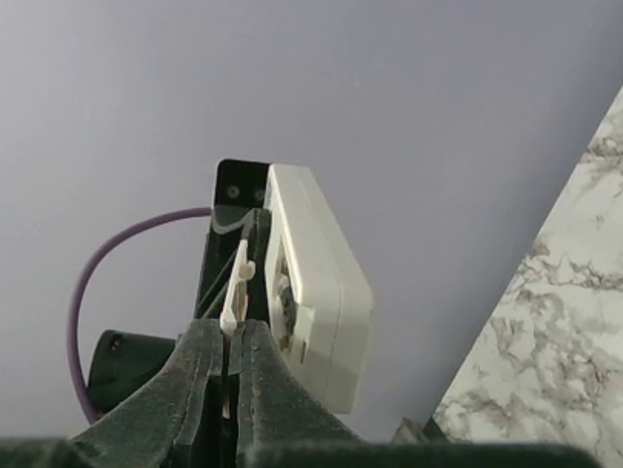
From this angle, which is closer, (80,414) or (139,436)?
(139,436)

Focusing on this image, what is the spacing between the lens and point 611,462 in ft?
1.52

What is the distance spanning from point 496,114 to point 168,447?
0.70 meters

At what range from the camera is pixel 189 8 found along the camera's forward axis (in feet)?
2.12

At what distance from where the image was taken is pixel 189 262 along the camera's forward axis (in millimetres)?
692

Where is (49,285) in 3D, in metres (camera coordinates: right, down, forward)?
(-0.306, 0.060, 0.680)

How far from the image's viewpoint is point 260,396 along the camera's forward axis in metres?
0.09

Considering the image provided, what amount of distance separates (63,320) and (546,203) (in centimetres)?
59.0

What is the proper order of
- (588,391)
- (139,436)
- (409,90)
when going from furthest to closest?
(409,90)
(588,391)
(139,436)

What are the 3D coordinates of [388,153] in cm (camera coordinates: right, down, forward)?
(8.6, -9.2, 70.7)

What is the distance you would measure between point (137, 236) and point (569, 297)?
456 millimetres

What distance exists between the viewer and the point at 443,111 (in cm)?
70.6

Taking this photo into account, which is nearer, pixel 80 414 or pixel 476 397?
pixel 476 397

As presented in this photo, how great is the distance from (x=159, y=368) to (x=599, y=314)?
15.53 inches

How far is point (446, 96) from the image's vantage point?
704 millimetres

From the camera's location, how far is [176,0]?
64.3cm

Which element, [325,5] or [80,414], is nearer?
[325,5]

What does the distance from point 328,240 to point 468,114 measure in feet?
1.90

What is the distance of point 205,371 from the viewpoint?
10.4 cm

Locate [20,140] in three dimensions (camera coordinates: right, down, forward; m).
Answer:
(-0.321, -0.103, 0.643)

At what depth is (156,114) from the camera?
26.01 inches

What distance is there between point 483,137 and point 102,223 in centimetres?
45.0

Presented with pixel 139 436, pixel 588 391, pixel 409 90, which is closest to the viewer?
pixel 139 436
